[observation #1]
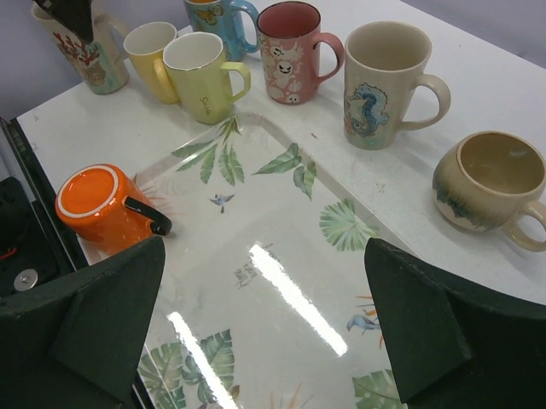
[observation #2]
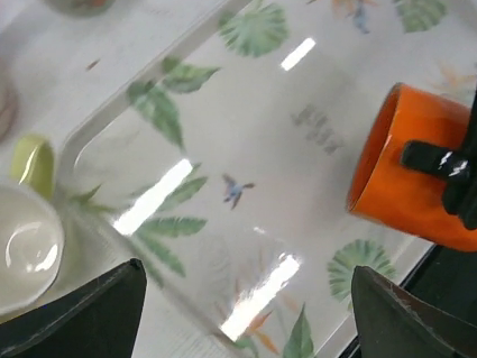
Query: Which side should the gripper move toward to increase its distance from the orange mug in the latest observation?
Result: Left.
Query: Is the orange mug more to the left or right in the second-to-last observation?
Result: Left.
